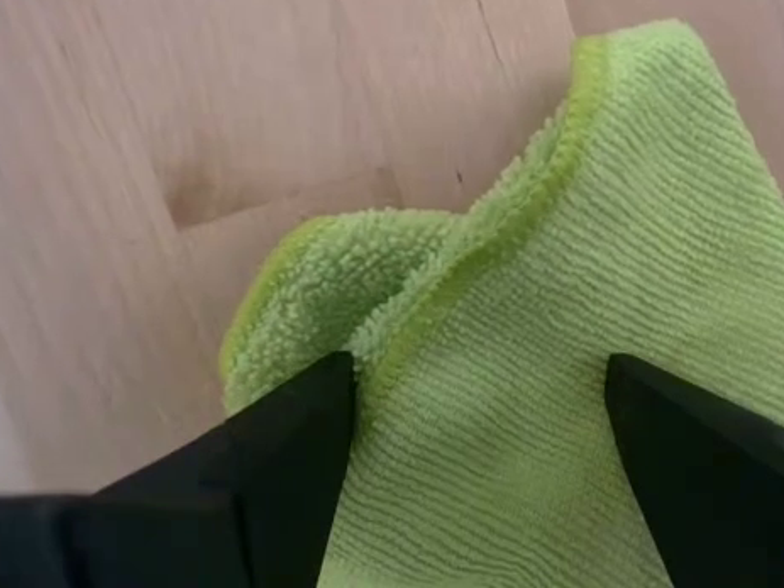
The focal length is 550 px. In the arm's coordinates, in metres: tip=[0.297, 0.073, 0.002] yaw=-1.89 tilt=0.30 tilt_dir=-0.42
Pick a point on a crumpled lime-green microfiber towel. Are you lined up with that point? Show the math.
Crumpled lime-green microfiber towel: at (579, 368)
Spot straight below the gripper: (495, 377)
Offset right in the picture ≈ 0.016 m
Offset up in the picture ≈ 0.002 m
Picture right, in the arm's axes = (cos(yaw), sin(yaw)) = (cos(-1.89), sin(-1.89)) = (-0.314, -0.949)
Picture up, in the arm's axes = (-sin(yaw), cos(yaw)) = (0.949, -0.314)
Move = offset right * picture right + offset up * picture up = 0.016 * (-0.314, -0.949) + 0.002 * (0.949, -0.314) = (-0.003, -0.016) m
Target = tip + move = (0.297, 0.073) + (-0.003, -0.016) = (0.294, 0.057) m
Distance to move = sqrt((-0.003)^2 + (-0.016)^2) = 0.016 m
Lined up (within 0.02 m)? 0.016 < 0.02, so yes
